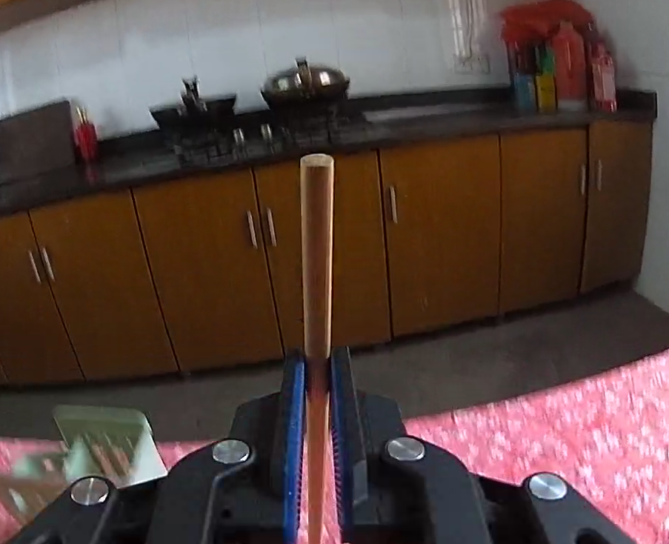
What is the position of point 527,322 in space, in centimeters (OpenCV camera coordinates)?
(76.6, 20.7, 169.7)

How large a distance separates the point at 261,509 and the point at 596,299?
2056mm

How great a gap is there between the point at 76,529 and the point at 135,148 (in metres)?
1.930

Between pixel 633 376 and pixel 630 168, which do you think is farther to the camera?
pixel 630 168

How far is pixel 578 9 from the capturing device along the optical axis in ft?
5.212

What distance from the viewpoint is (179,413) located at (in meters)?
1.421

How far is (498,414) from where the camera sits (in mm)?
443

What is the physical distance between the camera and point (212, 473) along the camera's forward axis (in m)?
0.070

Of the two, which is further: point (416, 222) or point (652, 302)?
point (652, 302)

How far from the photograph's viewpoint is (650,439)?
36.0 cm

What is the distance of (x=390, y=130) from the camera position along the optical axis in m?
1.432

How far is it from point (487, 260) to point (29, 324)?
65.85 inches

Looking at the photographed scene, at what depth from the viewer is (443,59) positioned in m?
1.815

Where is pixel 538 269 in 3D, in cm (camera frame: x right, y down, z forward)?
(77.1, -0.3, 161.3)

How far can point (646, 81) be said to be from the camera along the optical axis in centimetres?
142.7

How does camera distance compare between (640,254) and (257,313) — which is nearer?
(257,313)

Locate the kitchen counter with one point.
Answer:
(393, 121)

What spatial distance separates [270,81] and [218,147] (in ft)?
0.982
